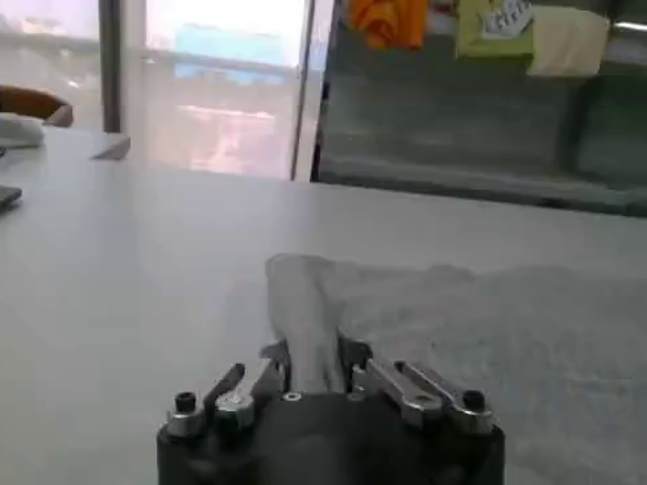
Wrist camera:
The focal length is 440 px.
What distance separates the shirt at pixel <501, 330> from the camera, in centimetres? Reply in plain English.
Looking through the camera, the shirt at pixel <501, 330> is about 28.1 centimeters away.

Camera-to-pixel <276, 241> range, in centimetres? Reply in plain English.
The depth of pixel <276, 241> is 38.0 centimeters.

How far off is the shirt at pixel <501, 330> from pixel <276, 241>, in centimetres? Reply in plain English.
The real-world distance between pixel <276, 241> and the shirt at pixel <501, 330> is approximately 19.1 centimeters.

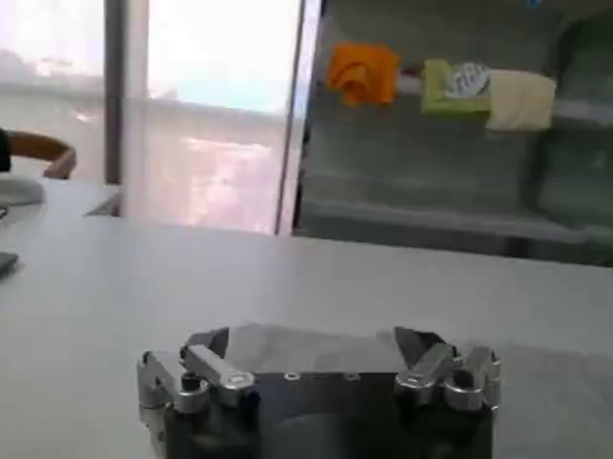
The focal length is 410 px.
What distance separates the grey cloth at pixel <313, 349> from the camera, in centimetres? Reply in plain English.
Looking through the camera, the grey cloth at pixel <313, 349> is about 32.7 centimeters away.

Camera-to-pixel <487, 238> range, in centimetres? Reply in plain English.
The depth of pixel <487, 238> is 162.0 centimeters.

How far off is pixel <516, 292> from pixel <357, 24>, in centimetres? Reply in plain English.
The real-world distance between pixel <357, 24> and pixel <516, 292> is approximately 119.5 centimeters.

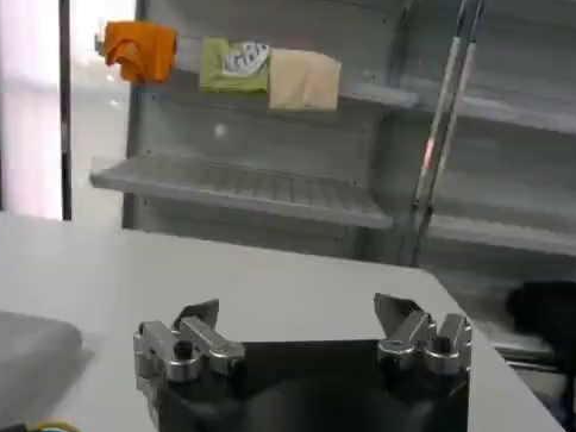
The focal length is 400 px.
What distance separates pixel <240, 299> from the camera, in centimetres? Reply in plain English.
Looking through the camera, pixel <240, 299> is about 47.7 centimeters away.

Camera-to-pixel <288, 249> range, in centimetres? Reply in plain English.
The depth of pixel <288, 249> is 157.4 centimeters.

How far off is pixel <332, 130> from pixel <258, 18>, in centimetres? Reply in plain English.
The real-world distance between pixel <258, 18> and pixel <332, 130> is approximately 47.0 centimeters.

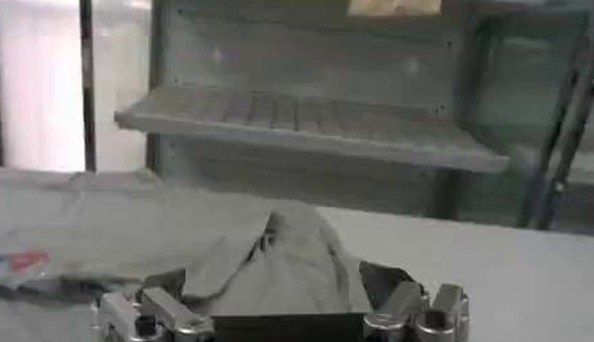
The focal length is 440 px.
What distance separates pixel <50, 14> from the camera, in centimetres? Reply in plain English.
Looking through the camera, pixel <50, 14> is about 148.2 centimeters away.

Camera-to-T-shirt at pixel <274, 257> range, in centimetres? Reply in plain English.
The depth of the T-shirt at pixel <274, 257> is 36.9 centimeters.

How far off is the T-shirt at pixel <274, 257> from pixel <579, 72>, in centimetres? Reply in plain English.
The real-world distance between pixel <579, 72> and the T-shirt at pixel <274, 257> is approximately 78.8 centimeters.

